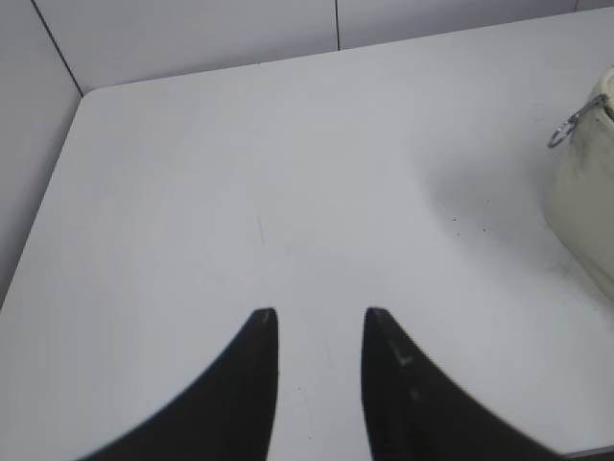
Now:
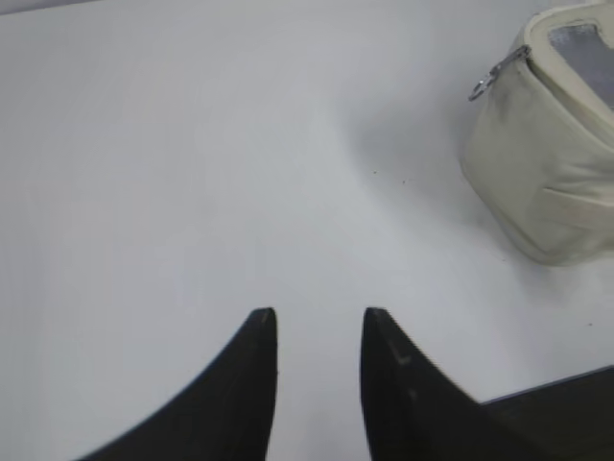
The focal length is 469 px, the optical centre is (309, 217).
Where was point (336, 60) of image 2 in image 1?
[417, 123]
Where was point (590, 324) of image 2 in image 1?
out of view
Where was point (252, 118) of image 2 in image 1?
[339, 171]
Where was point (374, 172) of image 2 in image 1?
[455, 220]
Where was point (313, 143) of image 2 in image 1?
[395, 193]
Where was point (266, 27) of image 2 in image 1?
[353, 96]
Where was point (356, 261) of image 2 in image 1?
[437, 302]
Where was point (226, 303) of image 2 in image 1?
[311, 333]
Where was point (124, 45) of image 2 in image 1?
[231, 112]
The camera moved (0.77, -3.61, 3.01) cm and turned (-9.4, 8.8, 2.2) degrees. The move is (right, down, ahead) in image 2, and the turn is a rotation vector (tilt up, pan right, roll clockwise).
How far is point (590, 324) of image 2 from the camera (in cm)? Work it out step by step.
Match in image 1: out of view, so can't triangulate
Depth by eye ≈ 37.5 cm
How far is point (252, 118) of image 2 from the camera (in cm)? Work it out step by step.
Match in image 1: (339, 171)
Lens distortion: small
Corrected for the turn = (339, 171) rotated by (9.4, -8.8, -2.2) degrees = (263, 91)
Shift in y = 91 - 118 = -27 px
Pixels from centre = 91 - 217 = -126 px
Depth = (focal length · move down - pixels from centre · move ahead) / shift = (469 · (-3.61) - (-126) · 3.01) / (-27) = (-1693.09 - (-379.26)) / (-27) = -1313.83 / (-27) = 48.7 cm
